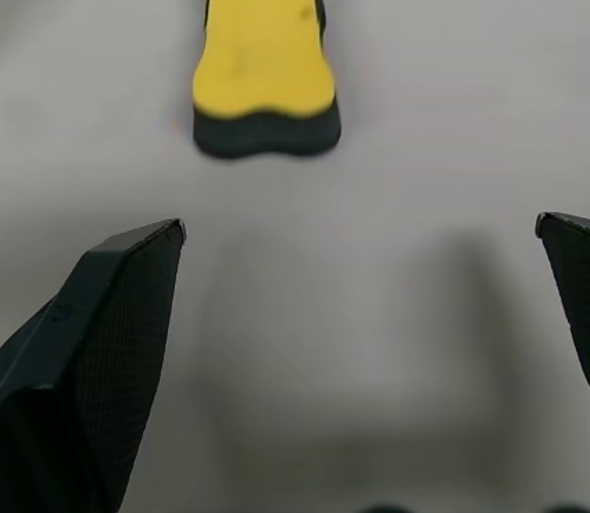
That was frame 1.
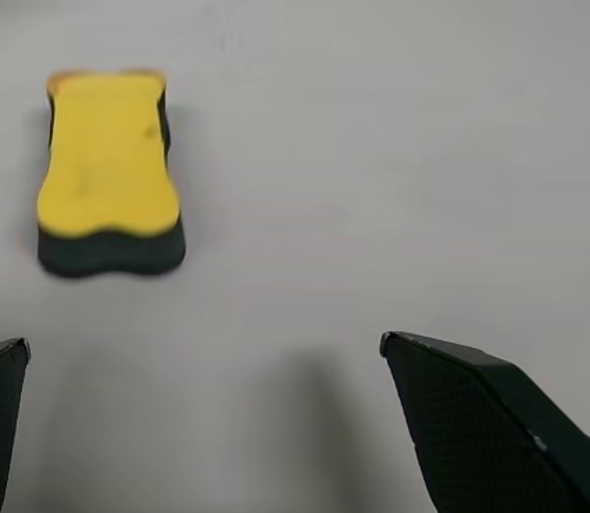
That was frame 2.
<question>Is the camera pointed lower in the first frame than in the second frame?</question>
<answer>yes</answer>
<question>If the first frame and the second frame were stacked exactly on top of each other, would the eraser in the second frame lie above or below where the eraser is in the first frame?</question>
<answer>below</answer>
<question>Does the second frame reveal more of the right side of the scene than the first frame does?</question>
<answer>yes</answer>
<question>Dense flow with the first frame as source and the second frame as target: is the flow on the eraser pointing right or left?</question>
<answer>left</answer>
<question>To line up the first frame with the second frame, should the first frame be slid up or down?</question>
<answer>down</answer>
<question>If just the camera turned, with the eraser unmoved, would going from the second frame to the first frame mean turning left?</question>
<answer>yes</answer>
